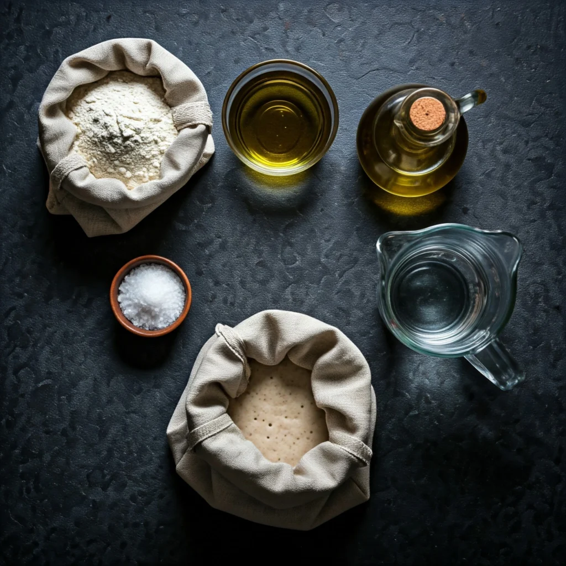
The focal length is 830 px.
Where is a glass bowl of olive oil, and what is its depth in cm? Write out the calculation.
Location: (279, 116)
Edges: (226, 136), (335, 97)
Size in the image = √((335 - 226)² + (136 - 97)²) = 116 px
True size ≈ 9.3 cm
Depth = focal length × true size / size in the image = 830 × 9.3 / 116 = 66.5 cm
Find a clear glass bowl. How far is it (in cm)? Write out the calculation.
Location: (301, 77)
Edges: (221, 110), (337, 115)
Size in the image = √((337 - 221)² + (115 - 110)²) = 116 px
True size ≈ 9.2 cm
Depth = focal length × true size / size in the image = 830 × 9.2 / 116 = 65.8 cm
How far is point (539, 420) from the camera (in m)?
0.680
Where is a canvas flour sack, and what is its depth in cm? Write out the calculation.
Location: (113, 192)
Edges: (78, 223), (165, 50)
Size in the image = √((165 - 78)² + (223 - 50)²) = 194 px
True size ≈ 15.1 cm
Depth = focal length × true size / size in the image = 830 × 15.1 / 194 = 64.6 cm
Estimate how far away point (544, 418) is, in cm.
68.0
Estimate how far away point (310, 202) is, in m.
0.681
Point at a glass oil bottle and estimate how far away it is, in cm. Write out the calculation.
Location: (414, 139)
Edges: (368, 174), (480, 90)
Size in the image = √((480 - 368)² + (174 - 90)²) = 140 px
True size ≈ 10.8 cm
Depth = focal length × true size / size in the image = 830 × 10.8 / 140 = 64.0 cm
